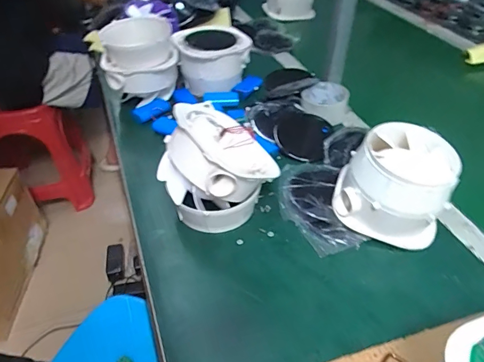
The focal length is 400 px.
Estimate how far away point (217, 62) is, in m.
0.764
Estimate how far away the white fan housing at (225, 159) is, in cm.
52.7
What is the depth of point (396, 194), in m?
0.473
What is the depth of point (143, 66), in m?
0.715
